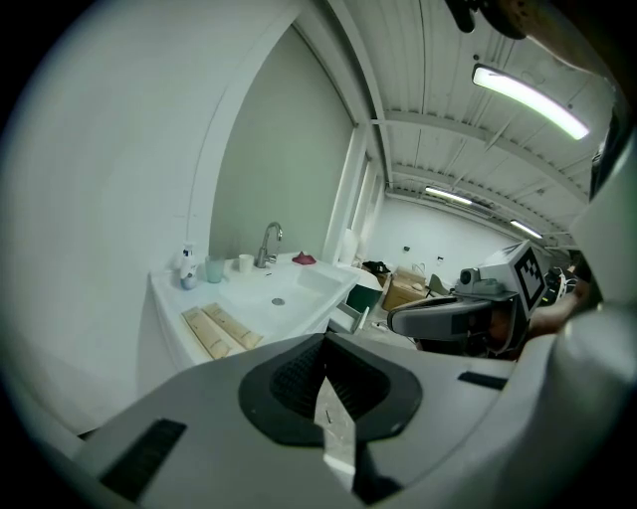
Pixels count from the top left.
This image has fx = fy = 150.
what depth is pixel <276, 223> at
I need it in centimetres. Estimated at 68.6 centimetres.
Estimate depth: pixel <312, 264>. I need it in centimetres. It's about 111.5 centimetres away.
Guess how far pixel <296, 359> is from the lens. I need it in centimetres. I'd say 7.0 centimetres.
Checking: how far is pixel <276, 223> from pixel <257, 305>, in centimetres? My estimate is 41.1 centimetres.
Under 810 centimetres from the camera, pixel <376, 191>? yes
Is it the case that pixel <191, 203> lies farther from the camera than pixel <257, 305>? no
How long would a straight line from pixel <296, 359> to pixel <191, 203> be, in centimetres? Straight line: 65.2 centimetres.
